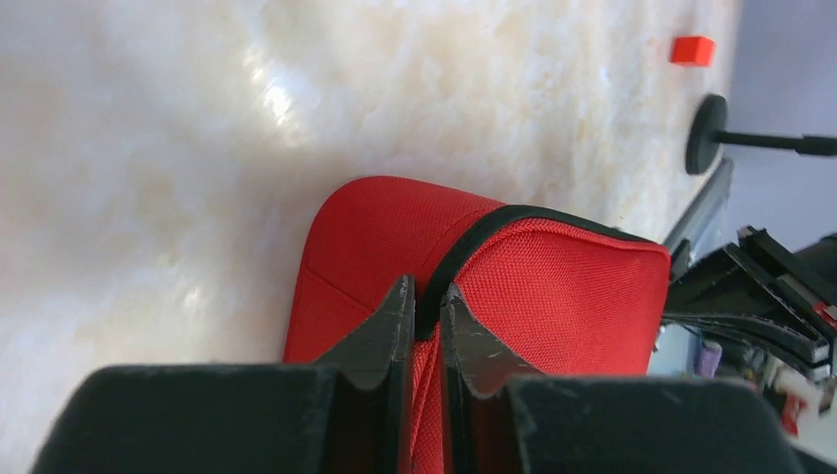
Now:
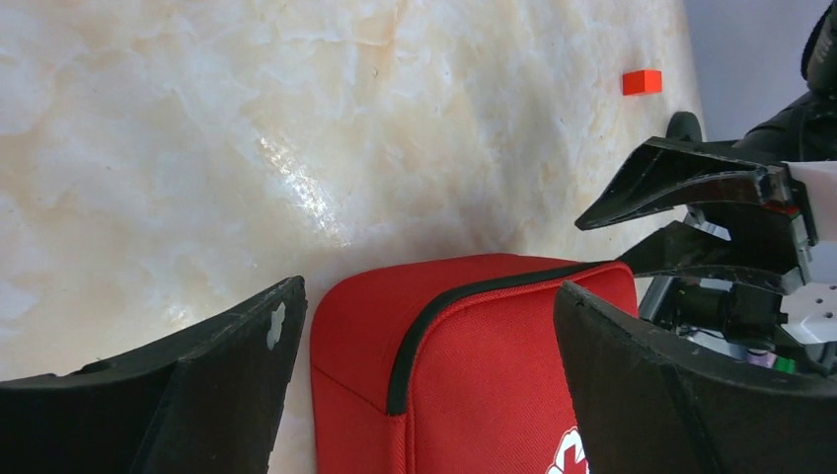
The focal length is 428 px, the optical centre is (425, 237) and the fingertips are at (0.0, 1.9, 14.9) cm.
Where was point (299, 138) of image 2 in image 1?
[322, 19]
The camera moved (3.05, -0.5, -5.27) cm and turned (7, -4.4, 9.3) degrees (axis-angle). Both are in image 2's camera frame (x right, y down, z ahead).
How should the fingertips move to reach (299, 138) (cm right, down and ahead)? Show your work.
In image 1: (322, 19)
Lens distortion: small
Corrected for the turn = (322, 19) rotated by (-7, 4.4, -9.3) degrees = (333, 99)
Shift in y = 99 - 138 = -39 px
Pixels from centre = 99 - 237 = -138 px
Depth = (focal length · move down - pixels from centre · move ahead) / shift = (428 · (-0.5) - (-138) · (-5.27)) / (-39) = (-214 - 727.26) / (-39) = -941.26 / (-39) = 24.1 cm
Right of the camera = (x - centre x) · depth / focal length = (299 - 425) · 24.1 / 428 = -7.1 cm
Down from the camera = (y - centre y) · depth / focal length = (138 - 237) · 24.1 / 428 = -5.6 cm
Offset = (right, down, depth) - fingertips = (-7.1, -5.6, 24.1) - (0.0, 1.9, 14.9) = (-7.1, -7.5, 9.2) cm
Between the fingers? no
